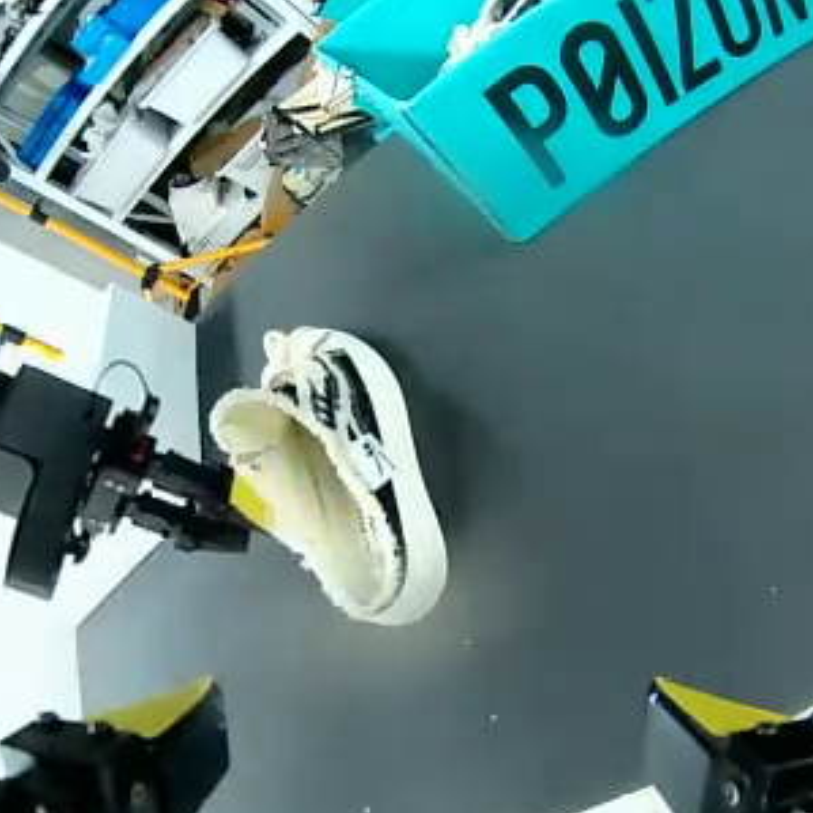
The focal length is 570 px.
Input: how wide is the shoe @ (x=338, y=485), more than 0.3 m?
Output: No.
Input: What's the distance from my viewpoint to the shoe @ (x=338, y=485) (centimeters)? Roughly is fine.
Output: 37
